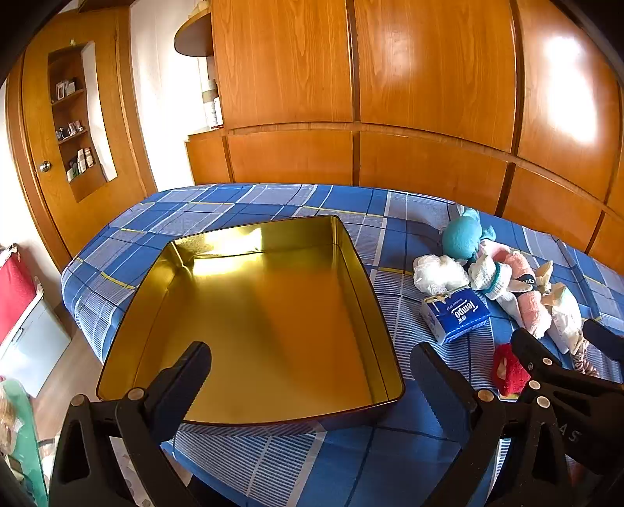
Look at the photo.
Identify the one closer to the camera: the spot at pixel (181,228) or the spot at pixel (307,156). Answer: spot at pixel (181,228)
Looking at this photo, what's the depth of the spot at pixel (354,203)? Report lengths in millimetres. Answer: 478
How do the spot at pixel (435,451) and the spot at pixel (281,87) compare, which is closer to the camera? Answer: spot at pixel (435,451)
